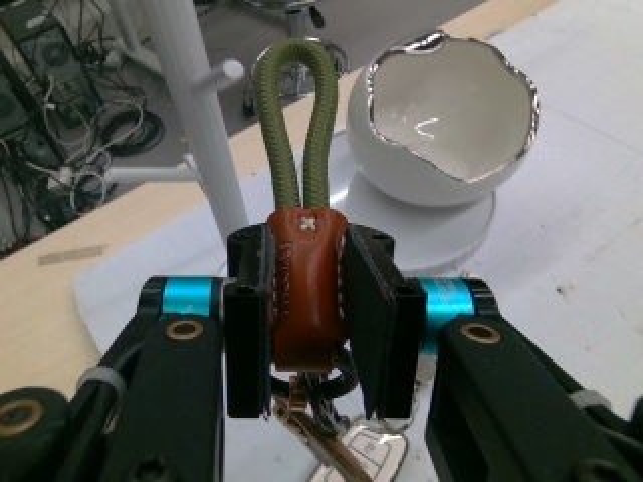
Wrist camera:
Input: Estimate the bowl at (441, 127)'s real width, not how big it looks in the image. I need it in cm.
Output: That'd be about 12.6 centimeters.
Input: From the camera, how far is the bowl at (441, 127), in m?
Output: About 0.365 meters from the camera.
